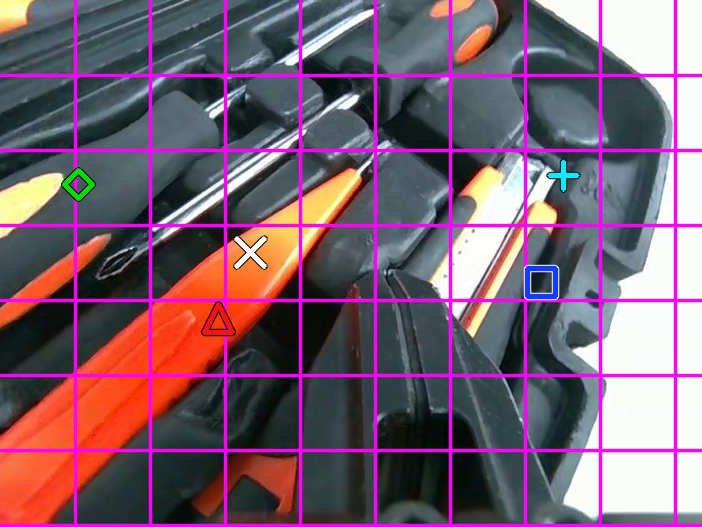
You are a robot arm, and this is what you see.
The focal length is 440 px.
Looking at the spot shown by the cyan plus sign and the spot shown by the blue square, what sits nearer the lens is the spot shown by the blue square.
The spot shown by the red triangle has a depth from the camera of 9 cm.
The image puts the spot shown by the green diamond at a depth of 9 cm.
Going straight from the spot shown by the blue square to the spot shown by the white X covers 7 cm.
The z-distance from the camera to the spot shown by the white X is 9 cm.
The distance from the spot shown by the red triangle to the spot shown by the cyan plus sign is 11 cm.
